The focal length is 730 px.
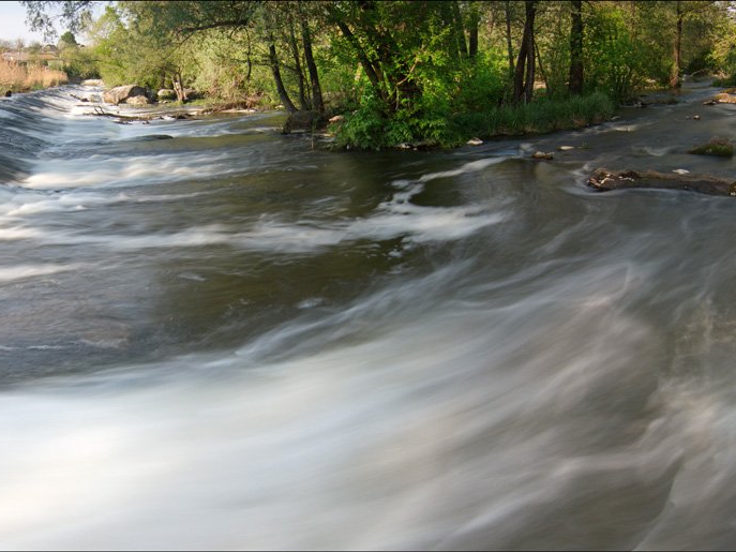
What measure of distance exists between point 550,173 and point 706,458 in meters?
10.4

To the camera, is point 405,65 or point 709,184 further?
point 405,65

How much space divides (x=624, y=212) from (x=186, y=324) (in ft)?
23.0

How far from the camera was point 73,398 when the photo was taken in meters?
5.82

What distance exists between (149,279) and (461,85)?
525 inches

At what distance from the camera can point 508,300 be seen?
8.00 m

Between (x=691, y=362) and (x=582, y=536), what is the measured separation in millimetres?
2600

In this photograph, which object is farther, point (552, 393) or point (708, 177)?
point (708, 177)

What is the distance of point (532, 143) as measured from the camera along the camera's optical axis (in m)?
18.3

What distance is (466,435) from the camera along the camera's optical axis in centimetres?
528

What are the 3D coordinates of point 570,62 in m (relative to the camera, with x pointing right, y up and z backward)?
(6.73, 7.10, -23.77)

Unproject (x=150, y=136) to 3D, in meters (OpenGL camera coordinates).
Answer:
(-6.93, 4.50, -24.82)

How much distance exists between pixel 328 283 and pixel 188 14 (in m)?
11.7

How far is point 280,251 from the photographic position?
1006cm

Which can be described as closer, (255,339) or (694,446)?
(694,446)

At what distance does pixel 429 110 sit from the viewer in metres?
18.3

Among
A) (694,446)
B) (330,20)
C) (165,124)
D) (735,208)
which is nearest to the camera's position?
(694,446)

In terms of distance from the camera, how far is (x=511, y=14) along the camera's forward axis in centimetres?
2129

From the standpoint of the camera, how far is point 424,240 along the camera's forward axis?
1053 cm

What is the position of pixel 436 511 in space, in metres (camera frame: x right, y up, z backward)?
(0.41, -1.40, -4.35)

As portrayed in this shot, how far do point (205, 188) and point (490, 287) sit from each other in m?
8.43

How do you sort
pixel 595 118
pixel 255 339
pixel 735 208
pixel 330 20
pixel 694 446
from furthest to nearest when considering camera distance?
pixel 595 118 → pixel 330 20 → pixel 735 208 → pixel 255 339 → pixel 694 446

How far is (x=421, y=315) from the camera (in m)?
7.72
